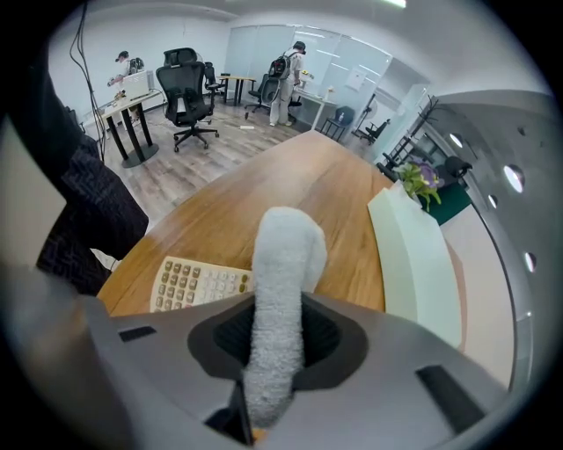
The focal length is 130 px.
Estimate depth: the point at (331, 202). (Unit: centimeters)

25.1 cm

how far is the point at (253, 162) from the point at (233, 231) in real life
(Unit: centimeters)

16.0 cm

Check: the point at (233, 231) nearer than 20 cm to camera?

Yes

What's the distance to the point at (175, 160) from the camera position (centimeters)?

109.5 cm

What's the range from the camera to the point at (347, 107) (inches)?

82.8 in

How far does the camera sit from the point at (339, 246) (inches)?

8.0 in

